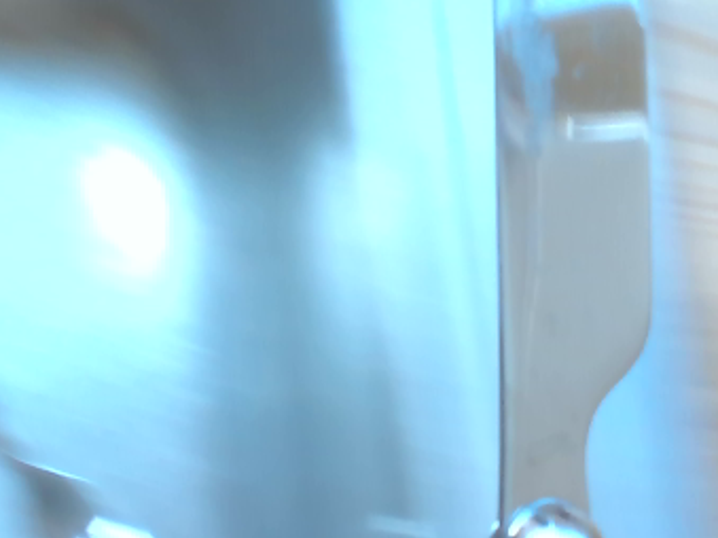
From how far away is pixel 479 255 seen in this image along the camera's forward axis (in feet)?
0.655

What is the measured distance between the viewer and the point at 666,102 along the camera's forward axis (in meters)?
0.205

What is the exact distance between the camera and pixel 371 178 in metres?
0.199

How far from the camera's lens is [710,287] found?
7.95 inches

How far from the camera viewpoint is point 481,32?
205 mm

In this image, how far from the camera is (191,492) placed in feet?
0.614

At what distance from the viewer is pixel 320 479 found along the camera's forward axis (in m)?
0.191

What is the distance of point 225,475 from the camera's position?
7.42 inches

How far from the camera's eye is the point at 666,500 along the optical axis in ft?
0.645

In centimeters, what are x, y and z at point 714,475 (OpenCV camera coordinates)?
(5.4, 3.1, 19.8)

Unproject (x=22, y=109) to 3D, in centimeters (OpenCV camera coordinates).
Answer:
(-5.1, -2.4, 19.3)

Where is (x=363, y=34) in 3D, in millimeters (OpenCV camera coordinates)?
(1, -36, 203)
